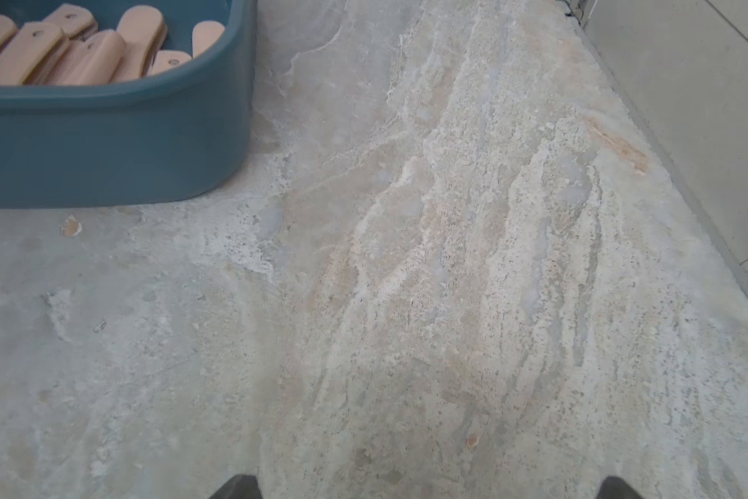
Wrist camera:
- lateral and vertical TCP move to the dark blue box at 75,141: 13 cm to the left, then 7 cm up
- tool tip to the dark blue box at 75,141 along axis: 8 cm
